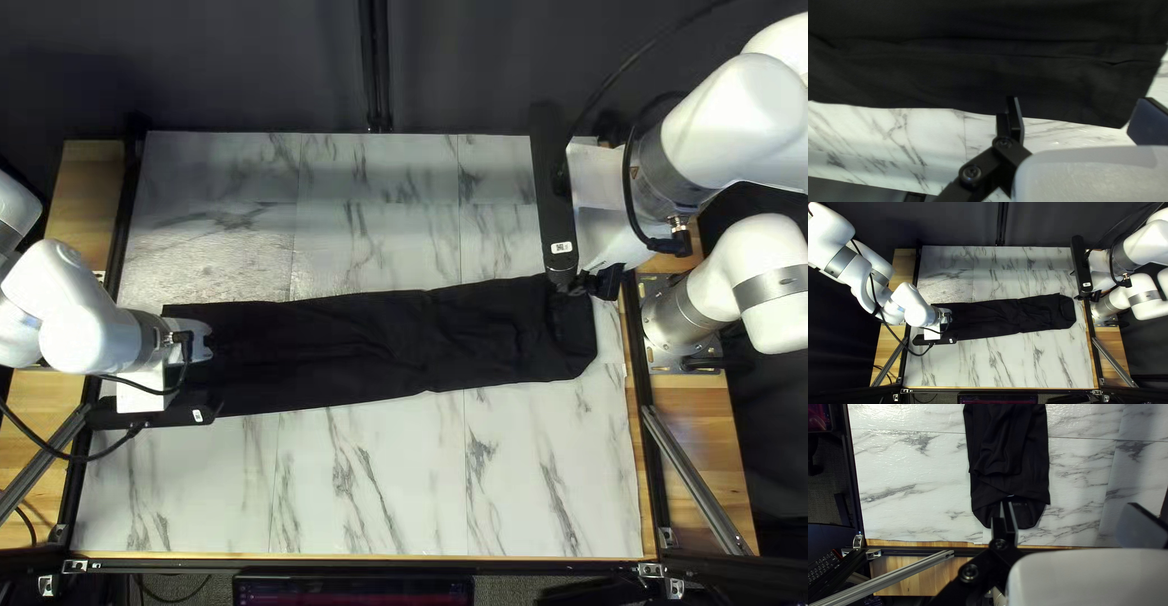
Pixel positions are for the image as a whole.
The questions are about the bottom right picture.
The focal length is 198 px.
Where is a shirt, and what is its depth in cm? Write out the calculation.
Pixel: (1010, 484)
Opposite edges: (969, 467), (1049, 463)
Size in pixels = √((1049 − 969)² + (467 − 463)²) = 80 px
Physical size ≈ 18.8 cm
Depth = focal length × physical size ÷ size in pixels = 198 × 18.8 ÷ 80 = 46.5 cm
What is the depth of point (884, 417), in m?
0.438
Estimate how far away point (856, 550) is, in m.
0.501
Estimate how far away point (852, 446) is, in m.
0.455
